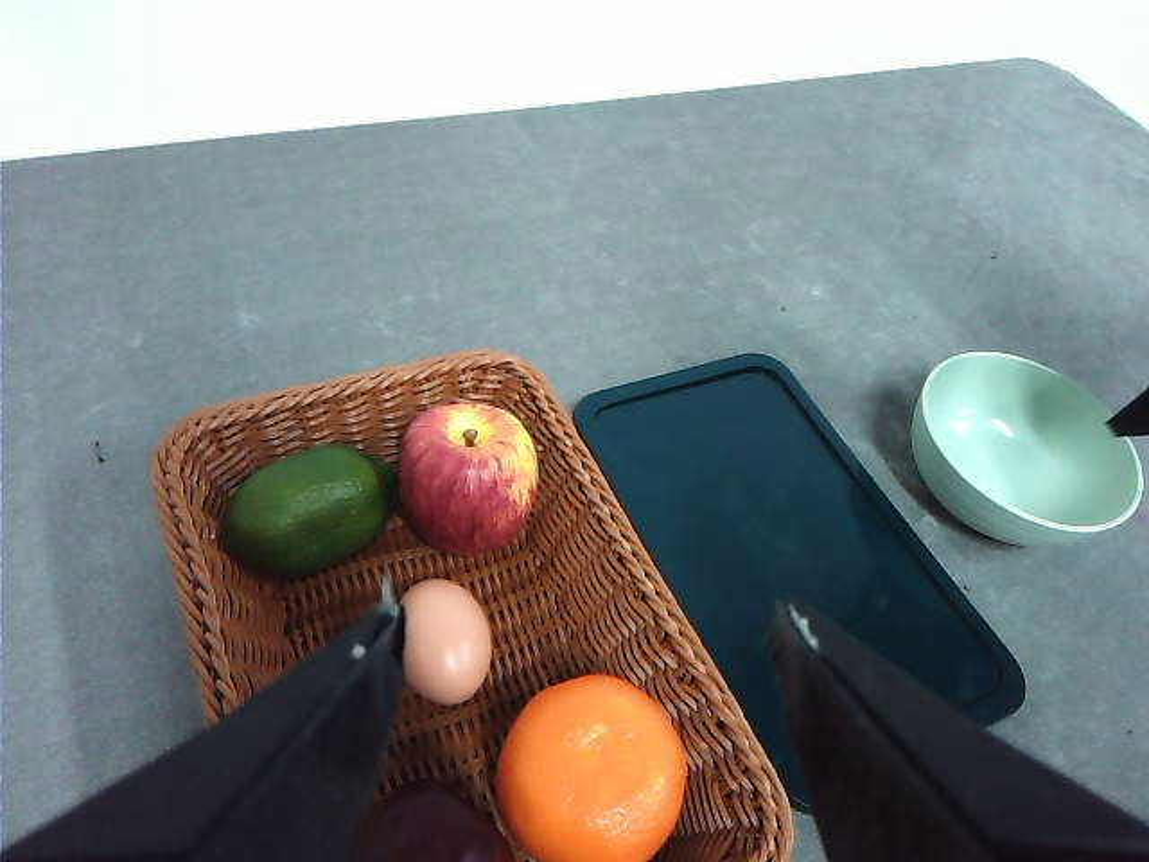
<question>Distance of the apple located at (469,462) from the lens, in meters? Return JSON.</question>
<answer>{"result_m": 0.387}</answer>
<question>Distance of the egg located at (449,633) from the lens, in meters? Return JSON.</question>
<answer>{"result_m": 0.366}</answer>
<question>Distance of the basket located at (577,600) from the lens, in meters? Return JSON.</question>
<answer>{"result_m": 0.416}</answer>
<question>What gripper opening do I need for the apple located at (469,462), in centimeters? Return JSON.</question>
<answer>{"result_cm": 6.7}</answer>
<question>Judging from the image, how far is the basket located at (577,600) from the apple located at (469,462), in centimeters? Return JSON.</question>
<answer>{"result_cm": 9.3}</answer>
